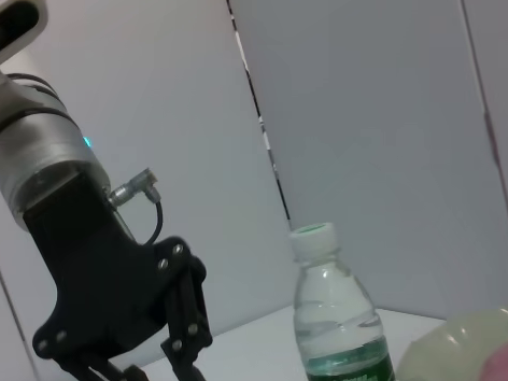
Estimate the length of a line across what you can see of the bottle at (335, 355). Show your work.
Physical span: about 5.7 cm
Edge pixels: (303, 364), (386, 342)
Span in the image = sqrt((386 - 303)^2 + (364 - 342)^2) = 86 px
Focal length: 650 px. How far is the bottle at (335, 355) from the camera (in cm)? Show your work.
Distance from the camera = focal length * physical span / span in the image = 650 * 5.7 / 86 = 43.1 cm
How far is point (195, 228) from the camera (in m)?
0.899
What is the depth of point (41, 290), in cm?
83.0
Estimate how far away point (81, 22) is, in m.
0.825
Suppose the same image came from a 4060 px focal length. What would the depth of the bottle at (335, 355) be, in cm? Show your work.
Distance from the camera = focal length * physical span / span in the image = 4060 * 5.7 / 86 = 269.1 cm
